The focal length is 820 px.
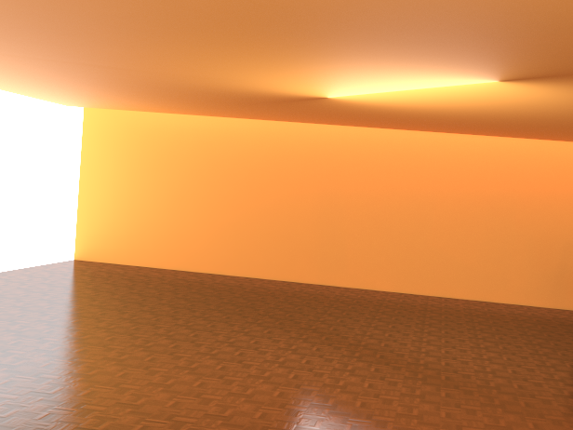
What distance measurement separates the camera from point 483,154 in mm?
8677

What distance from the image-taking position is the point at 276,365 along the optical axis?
4.83 meters

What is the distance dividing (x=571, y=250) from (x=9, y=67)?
5.76 metres

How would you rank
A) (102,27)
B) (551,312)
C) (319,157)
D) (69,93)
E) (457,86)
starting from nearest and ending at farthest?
(102,27) < (457,86) < (69,93) < (551,312) < (319,157)

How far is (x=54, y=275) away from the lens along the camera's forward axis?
8083 millimetres

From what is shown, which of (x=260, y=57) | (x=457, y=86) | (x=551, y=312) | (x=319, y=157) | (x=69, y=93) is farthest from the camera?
(x=319, y=157)

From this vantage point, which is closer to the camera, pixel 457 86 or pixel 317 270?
pixel 457 86

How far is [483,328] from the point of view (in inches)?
270

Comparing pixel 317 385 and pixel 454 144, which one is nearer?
pixel 317 385

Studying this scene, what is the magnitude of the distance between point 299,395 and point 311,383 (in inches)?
10.5

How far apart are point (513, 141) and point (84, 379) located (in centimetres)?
583

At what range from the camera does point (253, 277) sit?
30.1 feet

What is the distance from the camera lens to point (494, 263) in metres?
8.68

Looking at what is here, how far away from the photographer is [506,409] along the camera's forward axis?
4192 mm

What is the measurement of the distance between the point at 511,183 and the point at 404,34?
5553 mm

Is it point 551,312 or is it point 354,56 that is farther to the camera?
point 551,312

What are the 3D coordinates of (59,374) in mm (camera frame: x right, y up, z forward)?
(-1161, -815, 4217)

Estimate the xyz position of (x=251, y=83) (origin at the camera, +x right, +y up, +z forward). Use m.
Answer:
(-0.23, 0.88, 5.55)

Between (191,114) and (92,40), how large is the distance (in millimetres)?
4398

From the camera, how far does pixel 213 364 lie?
4.72 meters

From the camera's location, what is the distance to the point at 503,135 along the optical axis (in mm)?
8033

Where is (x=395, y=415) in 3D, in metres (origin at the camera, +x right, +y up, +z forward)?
(0.53, -0.96, 3.92)

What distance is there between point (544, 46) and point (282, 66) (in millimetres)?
1658
